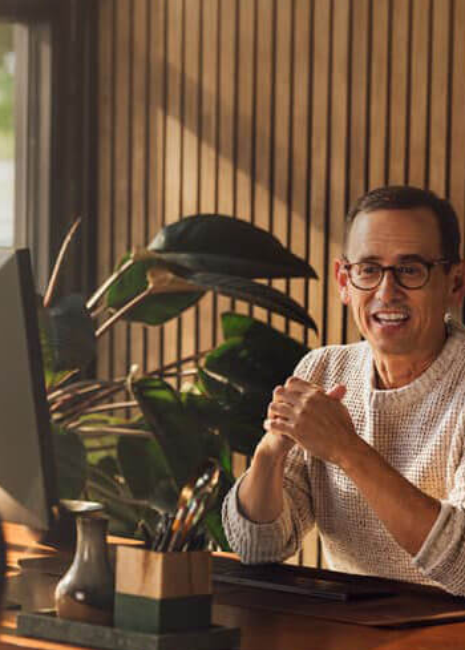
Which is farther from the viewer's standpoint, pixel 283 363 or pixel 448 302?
pixel 283 363

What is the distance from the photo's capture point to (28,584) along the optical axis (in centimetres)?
280

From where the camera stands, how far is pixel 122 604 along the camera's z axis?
2.35 m

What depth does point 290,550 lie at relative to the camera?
3.05 metres

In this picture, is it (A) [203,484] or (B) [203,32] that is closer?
(A) [203,484]

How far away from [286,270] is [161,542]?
71.3 inches

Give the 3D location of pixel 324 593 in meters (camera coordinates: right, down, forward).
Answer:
(0.15, 0.43, 2.70)

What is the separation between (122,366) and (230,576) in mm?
2530

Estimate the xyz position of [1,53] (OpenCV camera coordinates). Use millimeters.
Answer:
(-710, -835, 5201)

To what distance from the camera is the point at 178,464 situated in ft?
13.2

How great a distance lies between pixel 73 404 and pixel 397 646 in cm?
202

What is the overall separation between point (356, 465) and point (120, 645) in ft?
2.11

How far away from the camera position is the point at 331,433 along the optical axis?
282 cm

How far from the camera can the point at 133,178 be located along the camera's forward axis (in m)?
5.29

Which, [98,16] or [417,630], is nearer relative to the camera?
[417,630]

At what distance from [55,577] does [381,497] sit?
0.57m

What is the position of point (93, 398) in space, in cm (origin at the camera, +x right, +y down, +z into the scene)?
(-36, 19, 437)

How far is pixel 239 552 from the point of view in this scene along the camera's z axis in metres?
3.08

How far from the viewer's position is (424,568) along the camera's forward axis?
279 cm

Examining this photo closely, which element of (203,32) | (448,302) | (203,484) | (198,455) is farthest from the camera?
(203,32)

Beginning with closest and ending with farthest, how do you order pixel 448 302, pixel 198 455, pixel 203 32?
1. pixel 448 302
2. pixel 198 455
3. pixel 203 32

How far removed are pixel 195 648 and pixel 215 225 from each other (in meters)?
1.91

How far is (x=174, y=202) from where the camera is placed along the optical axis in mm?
5184
